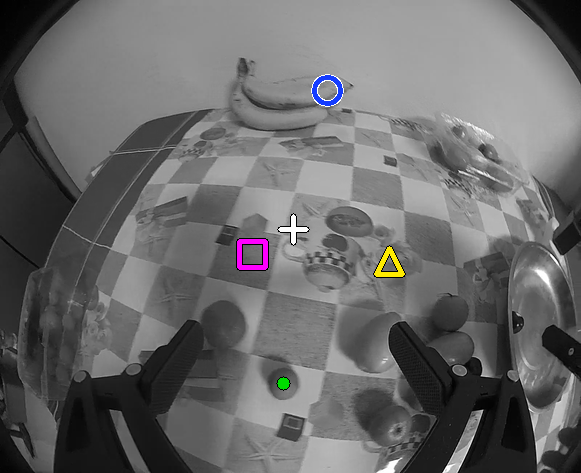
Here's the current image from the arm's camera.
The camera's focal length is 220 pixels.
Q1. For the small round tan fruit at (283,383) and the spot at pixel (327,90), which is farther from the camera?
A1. The spot at pixel (327,90)

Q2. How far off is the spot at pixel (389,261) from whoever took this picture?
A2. 8.3 inches

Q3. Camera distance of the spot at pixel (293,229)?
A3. 9.3 inches

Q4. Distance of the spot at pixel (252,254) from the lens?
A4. 8.9 inches

